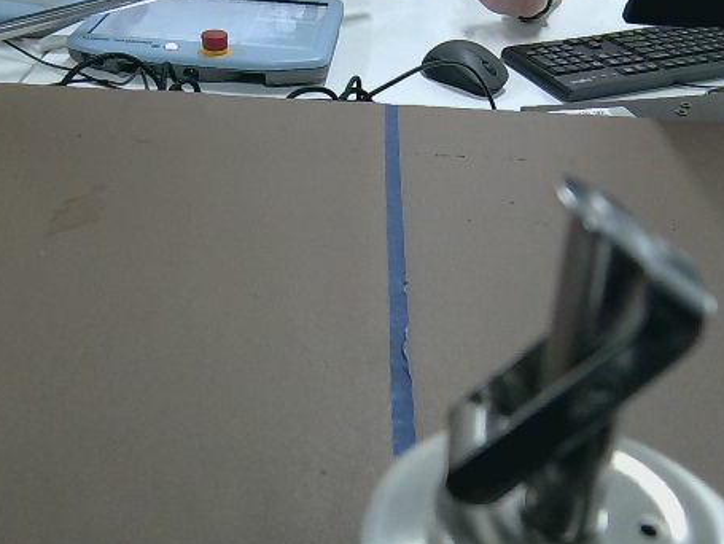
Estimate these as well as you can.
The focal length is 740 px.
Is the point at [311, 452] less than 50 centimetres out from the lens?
yes
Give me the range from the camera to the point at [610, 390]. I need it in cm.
Looks like 15.1 centimetres.
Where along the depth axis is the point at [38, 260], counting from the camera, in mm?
Roughly 395 millimetres.
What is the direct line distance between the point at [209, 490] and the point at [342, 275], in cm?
About 14.9 centimetres apart.
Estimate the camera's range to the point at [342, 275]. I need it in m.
The point at [342, 275] sits about 0.400 metres away.
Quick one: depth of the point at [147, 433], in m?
Somewhere near 0.308 metres.
